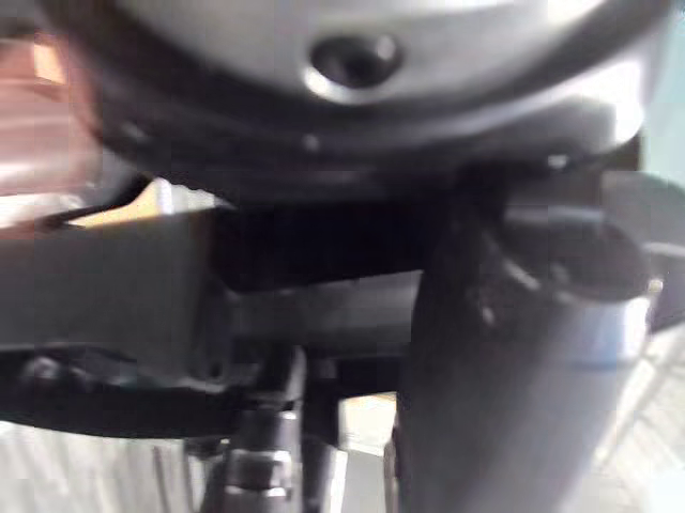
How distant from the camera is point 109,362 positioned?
0.345 feet

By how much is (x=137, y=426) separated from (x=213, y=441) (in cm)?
2.8

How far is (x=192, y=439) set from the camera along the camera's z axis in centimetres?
11.3

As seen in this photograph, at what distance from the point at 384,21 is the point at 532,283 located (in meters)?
0.04

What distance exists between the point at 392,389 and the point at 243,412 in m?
0.05

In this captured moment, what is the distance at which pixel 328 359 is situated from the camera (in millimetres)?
107

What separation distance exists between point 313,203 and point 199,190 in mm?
25

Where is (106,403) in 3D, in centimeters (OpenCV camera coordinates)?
(-9.0, 4.6, 11.3)

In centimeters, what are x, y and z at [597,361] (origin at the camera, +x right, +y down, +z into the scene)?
(3.5, 1.3, 4.6)

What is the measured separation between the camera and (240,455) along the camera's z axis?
0.08 meters

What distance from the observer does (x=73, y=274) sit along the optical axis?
77 mm

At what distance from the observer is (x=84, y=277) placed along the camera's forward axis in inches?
3.04

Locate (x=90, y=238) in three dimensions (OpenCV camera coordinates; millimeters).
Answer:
(-65, -9, 77)

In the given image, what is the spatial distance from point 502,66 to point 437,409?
0.191 feet

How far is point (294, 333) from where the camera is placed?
3.86 inches

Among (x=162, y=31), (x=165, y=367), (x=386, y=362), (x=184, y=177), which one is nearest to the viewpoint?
(x=162, y=31)

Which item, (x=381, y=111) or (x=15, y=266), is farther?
(x=15, y=266)

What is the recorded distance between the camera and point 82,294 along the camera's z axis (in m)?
0.08

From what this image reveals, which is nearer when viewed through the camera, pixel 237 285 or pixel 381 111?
pixel 381 111

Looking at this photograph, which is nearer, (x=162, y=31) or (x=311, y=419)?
(x=162, y=31)

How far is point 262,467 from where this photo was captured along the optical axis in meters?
0.08

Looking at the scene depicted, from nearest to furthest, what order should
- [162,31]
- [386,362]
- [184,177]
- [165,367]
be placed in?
[162,31]
[184,177]
[165,367]
[386,362]

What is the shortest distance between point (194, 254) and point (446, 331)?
6.0 centimetres
